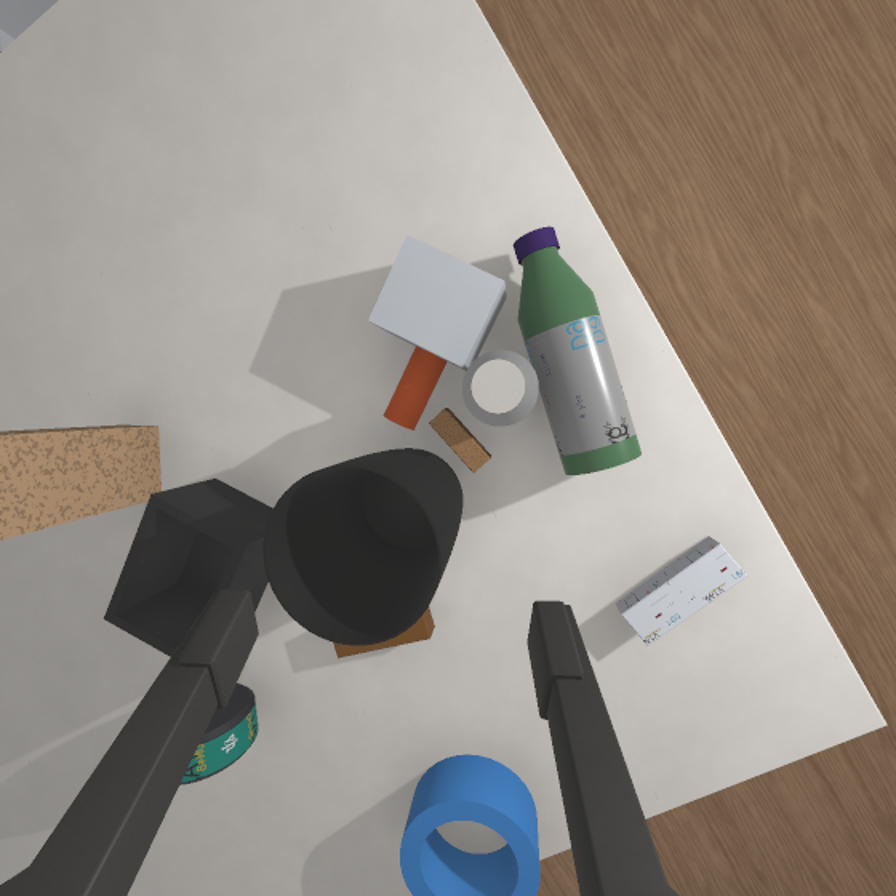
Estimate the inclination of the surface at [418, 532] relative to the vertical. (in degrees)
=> roughly 90°
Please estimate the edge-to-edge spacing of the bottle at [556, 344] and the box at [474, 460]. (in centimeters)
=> roughly 5 cm
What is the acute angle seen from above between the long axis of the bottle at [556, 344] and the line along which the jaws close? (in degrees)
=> roughly 70°
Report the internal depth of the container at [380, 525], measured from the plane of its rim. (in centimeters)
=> roughly 15 cm
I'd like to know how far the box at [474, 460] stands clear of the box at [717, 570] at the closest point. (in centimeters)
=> roughly 15 cm
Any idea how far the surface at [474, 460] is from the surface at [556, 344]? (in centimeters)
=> roughly 10 cm
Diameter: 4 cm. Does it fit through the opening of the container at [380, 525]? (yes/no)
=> yes
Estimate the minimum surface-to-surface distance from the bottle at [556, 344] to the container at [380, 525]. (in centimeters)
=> roughly 8 cm
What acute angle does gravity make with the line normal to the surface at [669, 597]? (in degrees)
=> roughly 0°
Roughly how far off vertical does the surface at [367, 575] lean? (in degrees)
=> roughly 2°
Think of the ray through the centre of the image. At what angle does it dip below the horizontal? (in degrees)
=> roughly 80°
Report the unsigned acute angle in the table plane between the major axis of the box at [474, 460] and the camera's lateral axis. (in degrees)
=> roughly 47°
